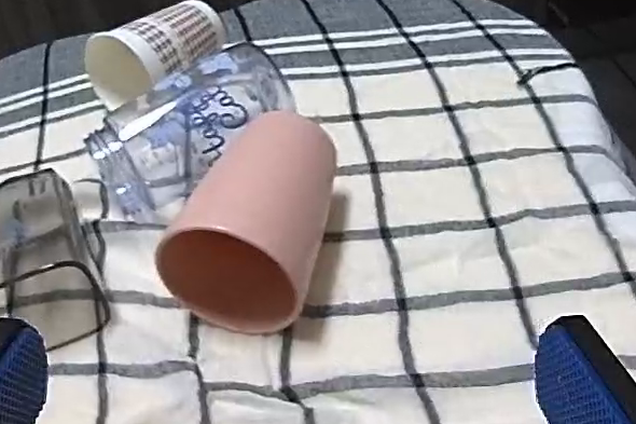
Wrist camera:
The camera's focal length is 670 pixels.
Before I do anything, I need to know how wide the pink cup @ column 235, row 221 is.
Around 2.6 in, I'd say.
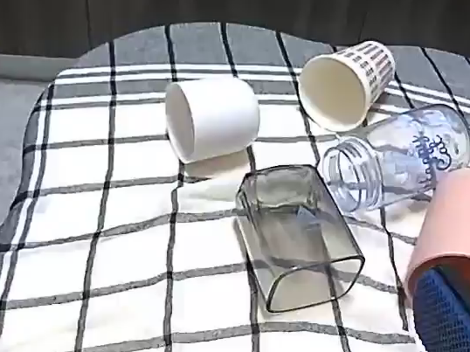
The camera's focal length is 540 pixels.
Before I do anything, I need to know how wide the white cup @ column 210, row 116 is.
Around 3.3 in, I'd say.
